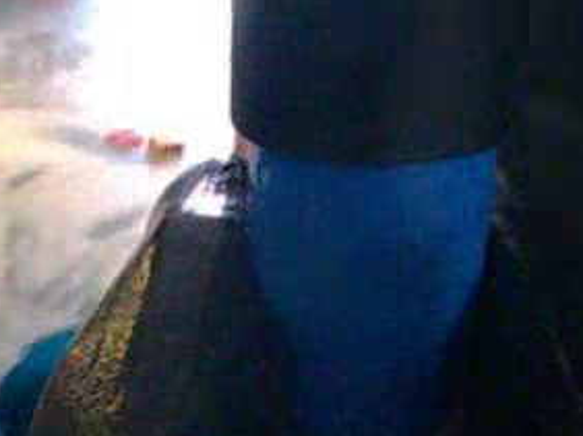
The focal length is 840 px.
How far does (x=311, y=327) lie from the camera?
0.233 ft

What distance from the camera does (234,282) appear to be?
0.072m

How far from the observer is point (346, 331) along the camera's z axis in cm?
7.0

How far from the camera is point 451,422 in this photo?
7.8cm

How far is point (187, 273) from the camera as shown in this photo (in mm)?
71

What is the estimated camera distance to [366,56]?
61 mm

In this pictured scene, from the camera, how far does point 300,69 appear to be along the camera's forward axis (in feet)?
0.204

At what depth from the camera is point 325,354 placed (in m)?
0.072

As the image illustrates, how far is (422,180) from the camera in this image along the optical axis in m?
0.064
